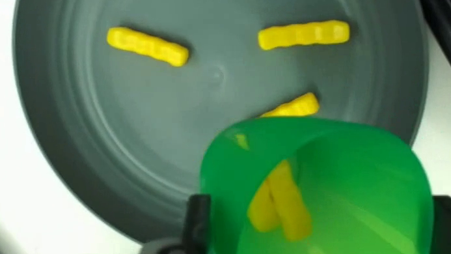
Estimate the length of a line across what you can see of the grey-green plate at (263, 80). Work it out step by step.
Real span: about 25.2 cm
Edge pixels: (17, 80), (426, 80)
Span in pixels = 426 - 17 = 409 px
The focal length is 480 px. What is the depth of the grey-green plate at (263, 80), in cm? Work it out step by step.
Depth = focal length * real span / span in pixels = 480 * 25.2 / 409 = 29.6 cm
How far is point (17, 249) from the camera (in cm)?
40.6
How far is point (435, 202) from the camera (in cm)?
15.2
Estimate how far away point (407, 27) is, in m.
0.259
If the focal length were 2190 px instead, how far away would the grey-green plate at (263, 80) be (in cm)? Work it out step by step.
Depth = focal length * real span / span in pixels = 2190 * 25.2 / 409 = 134.9 cm
